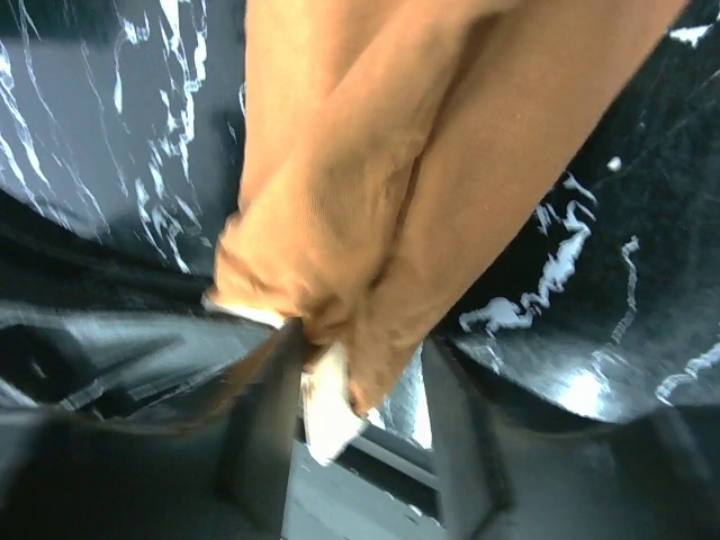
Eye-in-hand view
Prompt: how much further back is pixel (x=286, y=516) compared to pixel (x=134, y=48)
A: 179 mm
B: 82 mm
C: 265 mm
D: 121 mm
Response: D

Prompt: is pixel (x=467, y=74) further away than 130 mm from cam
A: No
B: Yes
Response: A

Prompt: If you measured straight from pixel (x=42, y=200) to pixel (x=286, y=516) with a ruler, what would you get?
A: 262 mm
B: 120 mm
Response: A

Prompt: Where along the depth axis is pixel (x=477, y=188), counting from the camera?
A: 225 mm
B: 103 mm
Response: B

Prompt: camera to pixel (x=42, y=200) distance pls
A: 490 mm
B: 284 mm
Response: B

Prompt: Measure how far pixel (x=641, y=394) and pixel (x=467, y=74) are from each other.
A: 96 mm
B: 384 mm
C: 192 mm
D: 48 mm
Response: A

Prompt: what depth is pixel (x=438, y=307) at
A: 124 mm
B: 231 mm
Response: A

